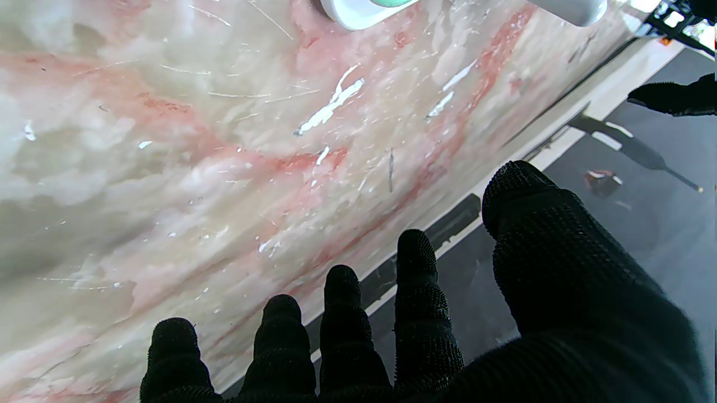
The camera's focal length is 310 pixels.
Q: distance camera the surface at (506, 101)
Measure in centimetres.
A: Somewhere near 45.3cm.
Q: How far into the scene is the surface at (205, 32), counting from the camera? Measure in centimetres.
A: 11.8cm or so.
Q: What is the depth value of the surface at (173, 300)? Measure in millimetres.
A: Depth: 239mm.
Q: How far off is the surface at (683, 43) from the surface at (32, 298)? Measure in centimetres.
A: Straight line: 121.0cm.
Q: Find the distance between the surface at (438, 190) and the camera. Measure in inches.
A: Roughly 21.8in from the viewpoint.
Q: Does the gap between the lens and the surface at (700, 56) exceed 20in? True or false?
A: True
